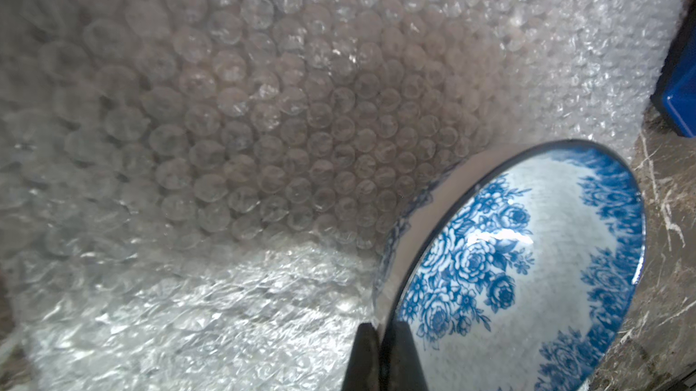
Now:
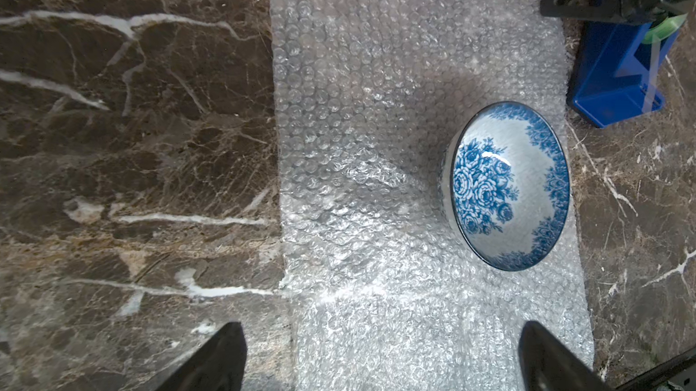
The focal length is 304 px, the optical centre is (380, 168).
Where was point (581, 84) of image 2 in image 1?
[686, 70]
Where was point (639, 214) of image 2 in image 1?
[686, 244]
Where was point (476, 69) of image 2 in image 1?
[515, 40]
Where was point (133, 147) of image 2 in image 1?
out of view
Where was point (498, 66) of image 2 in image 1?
[560, 33]
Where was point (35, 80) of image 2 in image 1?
out of view
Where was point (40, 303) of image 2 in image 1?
out of view
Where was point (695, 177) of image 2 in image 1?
out of view
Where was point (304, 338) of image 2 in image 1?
out of view
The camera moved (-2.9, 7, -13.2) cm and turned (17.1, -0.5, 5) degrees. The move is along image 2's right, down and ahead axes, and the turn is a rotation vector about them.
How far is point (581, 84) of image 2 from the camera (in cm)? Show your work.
In image 1: (686, 70)
Lens distortion: small
Without the rotation = (686, 70) rotated by (-17.1, 0.5, -5) degrees = (667, 139)
Parallax in x = 667 − 581 = 86 px
Pixels from centre = 667 − 380 = 287 px
Depth = (focal length × move right − pixels from centre × move ahead) / parallax = (304 × (-2.9) − 287 × (-13.2)) / 86 = (-881.6 − (-3788.4)) / 86 = 2906.8 / 86 = 33.8 cm
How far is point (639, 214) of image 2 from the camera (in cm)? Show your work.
In image 1: (686, 244)
Lens distortion: small
Without the rotation = (686, 244) rotated by (-17.1, 0.5, -5) degrees = (738, 320)
Parallax in y = 320 − 214 = 106 px
Pixels from centre = 320 − 168 = 152 px
Depth = (focal length × move down − pixels from centre × move ahead) / parallax = (304 × 7 − 152 × (-13.2)) / 106 = (2128 − (-2006.4)) / 106 = 4134.4 / 106 = 39.0 cm
